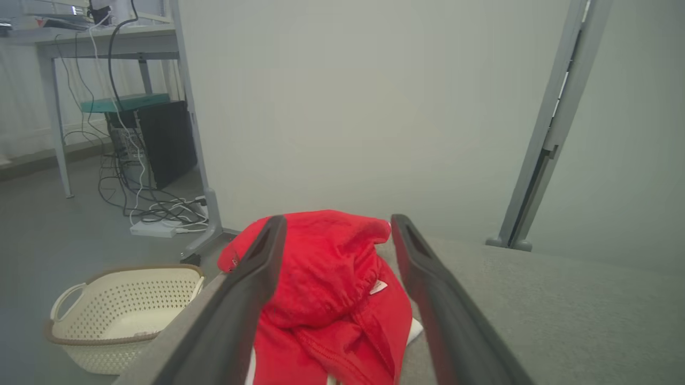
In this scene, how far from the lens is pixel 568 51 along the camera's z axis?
520 millimetres

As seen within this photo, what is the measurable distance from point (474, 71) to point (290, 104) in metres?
0.47

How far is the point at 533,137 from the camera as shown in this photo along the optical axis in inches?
23.53

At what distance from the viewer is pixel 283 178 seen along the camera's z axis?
2.754 feet

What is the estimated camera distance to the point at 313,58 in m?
0.66

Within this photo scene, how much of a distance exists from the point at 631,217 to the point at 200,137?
121.9 centimetres

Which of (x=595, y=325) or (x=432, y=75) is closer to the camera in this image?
(x=595, y=325)

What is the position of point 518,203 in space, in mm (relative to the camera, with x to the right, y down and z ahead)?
(452, -3, 668)

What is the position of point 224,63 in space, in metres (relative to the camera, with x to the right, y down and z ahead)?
(-0.338, -0.404, 0.737)

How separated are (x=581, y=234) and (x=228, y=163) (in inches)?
41.06

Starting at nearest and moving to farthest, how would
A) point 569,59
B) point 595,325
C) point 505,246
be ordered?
1. point 595,325
2. point 569,59
3. point 505,246

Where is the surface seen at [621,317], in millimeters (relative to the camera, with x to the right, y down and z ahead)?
(337, 138, 298)

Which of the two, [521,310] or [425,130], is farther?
[425,130]

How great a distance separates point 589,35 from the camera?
0.50 meters

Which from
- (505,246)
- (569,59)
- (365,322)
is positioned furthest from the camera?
(505,246)

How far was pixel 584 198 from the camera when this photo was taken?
2.027 feet

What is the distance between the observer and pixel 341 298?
0.24 metres

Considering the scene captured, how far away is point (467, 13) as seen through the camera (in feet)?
1.77

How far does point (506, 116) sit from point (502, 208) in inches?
9.17

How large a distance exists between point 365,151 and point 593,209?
585 millimetres

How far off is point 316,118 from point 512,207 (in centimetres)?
57.4

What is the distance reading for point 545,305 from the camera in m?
0.31

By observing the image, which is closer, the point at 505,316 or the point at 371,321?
the point at 371,321
